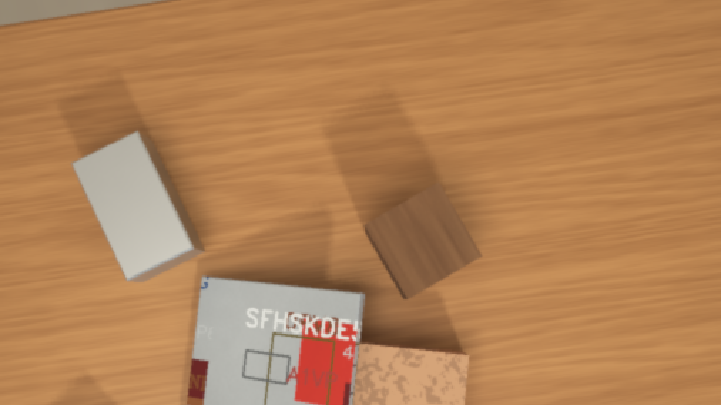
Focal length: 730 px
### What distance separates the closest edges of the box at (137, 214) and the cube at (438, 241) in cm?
7.3 cm

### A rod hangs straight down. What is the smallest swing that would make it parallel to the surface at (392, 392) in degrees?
90°

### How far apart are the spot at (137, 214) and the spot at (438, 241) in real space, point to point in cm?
12.8 cm

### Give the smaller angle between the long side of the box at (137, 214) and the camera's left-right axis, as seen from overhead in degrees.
64°

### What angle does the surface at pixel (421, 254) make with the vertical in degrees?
90°

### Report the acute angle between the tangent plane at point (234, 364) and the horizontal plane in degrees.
19°

